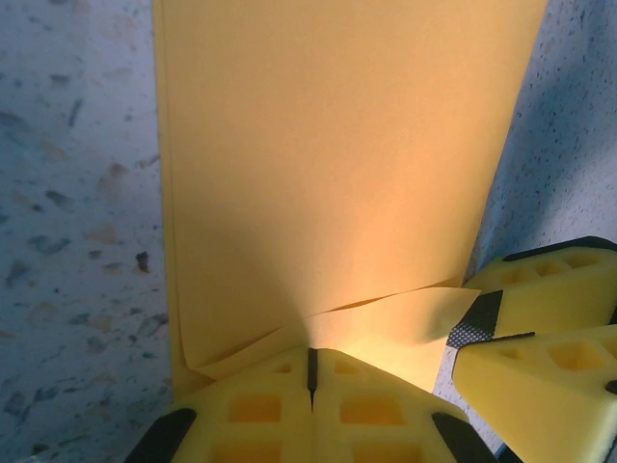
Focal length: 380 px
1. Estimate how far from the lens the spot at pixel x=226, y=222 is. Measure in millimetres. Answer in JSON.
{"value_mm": 67}
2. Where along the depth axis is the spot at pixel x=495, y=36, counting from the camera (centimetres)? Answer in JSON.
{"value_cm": 10.3}
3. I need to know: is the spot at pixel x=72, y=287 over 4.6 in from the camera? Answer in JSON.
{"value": false}
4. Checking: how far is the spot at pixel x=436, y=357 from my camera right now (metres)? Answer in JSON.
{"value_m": 0.147}
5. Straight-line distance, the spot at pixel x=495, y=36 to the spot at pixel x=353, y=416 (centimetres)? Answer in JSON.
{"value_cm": 10.5}
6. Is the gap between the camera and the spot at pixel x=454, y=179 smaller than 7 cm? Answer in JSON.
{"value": false}
